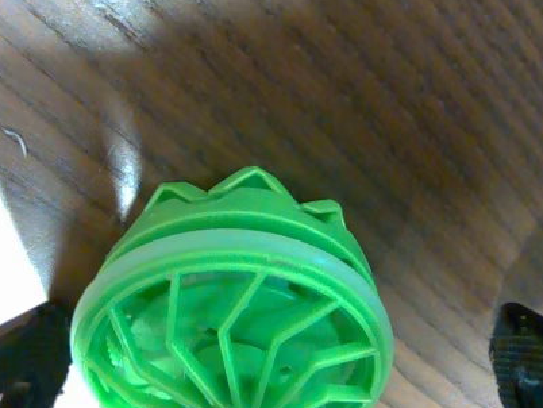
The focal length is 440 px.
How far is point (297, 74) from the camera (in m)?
0.071
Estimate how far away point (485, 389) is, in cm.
11.3
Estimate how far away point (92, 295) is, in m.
0.064
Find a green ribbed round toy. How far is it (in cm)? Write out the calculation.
Position in the image: (231, 324)
Edges: (85, 291), (376, 291)
Size in the image = 376 - 85 = 291 px
Actual size ≈ 4.3 cm
Depth = focal length × actual size / size in the image = 440 × 4.3 / 291 = 6.5 cm
